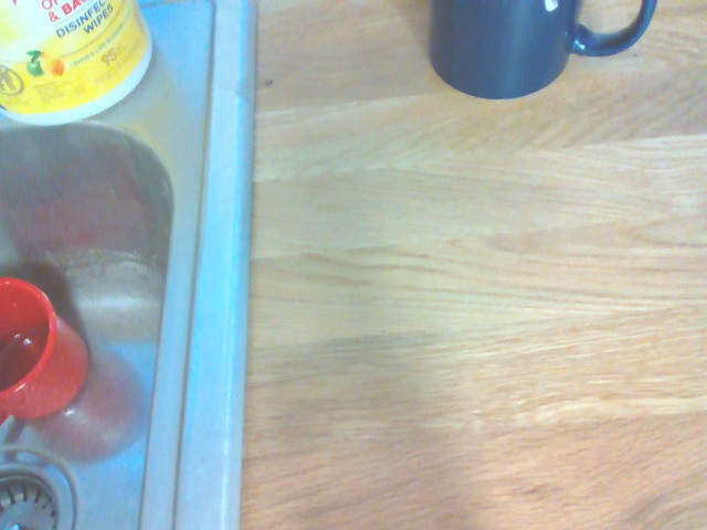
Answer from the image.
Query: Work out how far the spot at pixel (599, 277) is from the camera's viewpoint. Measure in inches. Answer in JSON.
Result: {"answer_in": 12.7}
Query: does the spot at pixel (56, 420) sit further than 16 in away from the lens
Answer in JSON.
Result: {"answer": true}
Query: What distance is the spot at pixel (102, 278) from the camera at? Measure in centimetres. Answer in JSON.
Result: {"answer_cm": 52.6}
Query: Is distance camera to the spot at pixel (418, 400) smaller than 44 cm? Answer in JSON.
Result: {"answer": true}
